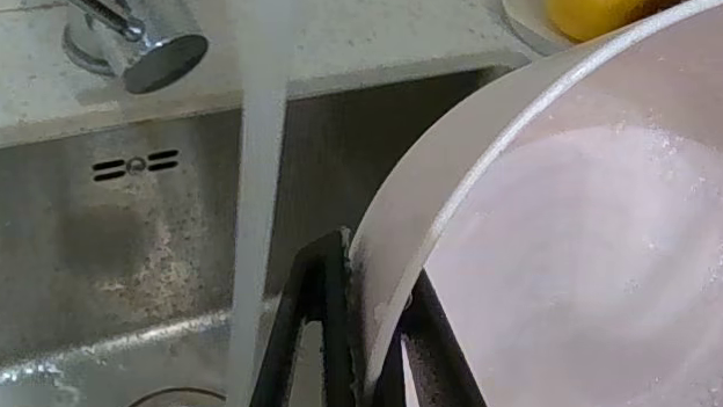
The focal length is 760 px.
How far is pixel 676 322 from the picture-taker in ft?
0.671

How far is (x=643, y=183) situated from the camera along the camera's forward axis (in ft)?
0.627

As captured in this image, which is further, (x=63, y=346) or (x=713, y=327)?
(x=63, y=346)

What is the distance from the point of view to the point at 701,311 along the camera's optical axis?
20.5 centimetres

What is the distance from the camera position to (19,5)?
413 millimetres

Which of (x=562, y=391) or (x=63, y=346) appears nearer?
(x=562, y=391)

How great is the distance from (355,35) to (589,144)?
30.9cm

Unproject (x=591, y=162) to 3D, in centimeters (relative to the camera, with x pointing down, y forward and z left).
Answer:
(-0.9, 18.6, -5.3)

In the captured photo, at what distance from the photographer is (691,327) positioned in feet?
0.673

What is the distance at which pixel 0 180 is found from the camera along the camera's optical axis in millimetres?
384

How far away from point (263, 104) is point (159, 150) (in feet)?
0.745

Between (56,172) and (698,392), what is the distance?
326 mm

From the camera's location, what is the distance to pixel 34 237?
0.423 metres

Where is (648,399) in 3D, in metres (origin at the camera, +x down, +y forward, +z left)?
(0.053, 0.206, -0.076)

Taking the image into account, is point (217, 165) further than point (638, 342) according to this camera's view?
Yes

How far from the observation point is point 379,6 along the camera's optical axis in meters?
0.496

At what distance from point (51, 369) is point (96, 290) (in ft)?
0.254

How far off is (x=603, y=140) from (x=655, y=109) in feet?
0.041

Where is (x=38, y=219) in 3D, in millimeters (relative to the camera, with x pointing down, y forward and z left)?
(9, 417, 186)

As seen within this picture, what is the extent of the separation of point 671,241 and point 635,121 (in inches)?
1.39

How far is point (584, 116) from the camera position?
0.582 ft
